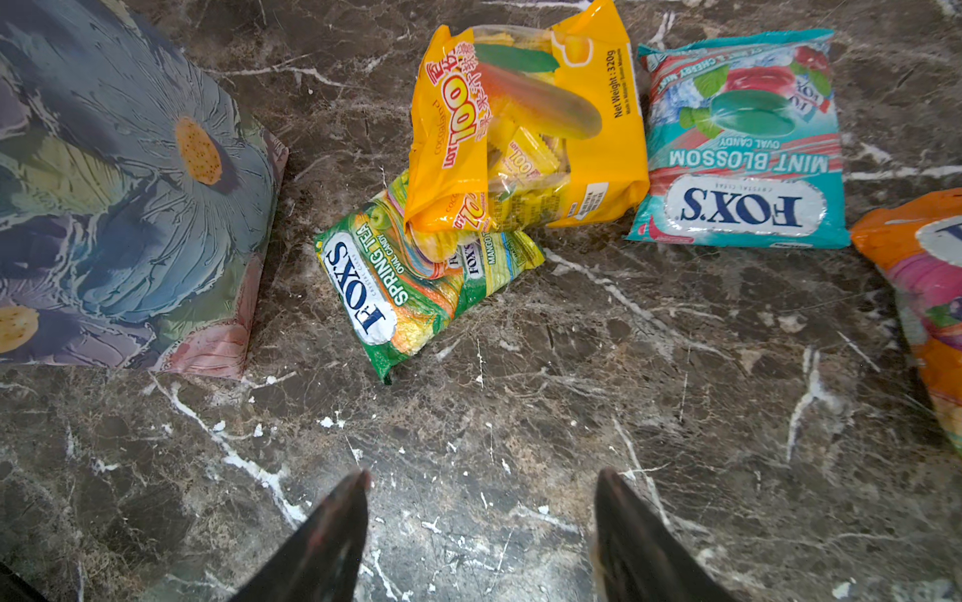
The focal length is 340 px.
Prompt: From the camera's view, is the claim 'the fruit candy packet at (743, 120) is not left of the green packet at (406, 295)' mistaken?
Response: no

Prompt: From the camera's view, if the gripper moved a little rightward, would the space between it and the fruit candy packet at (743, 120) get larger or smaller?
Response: smaller

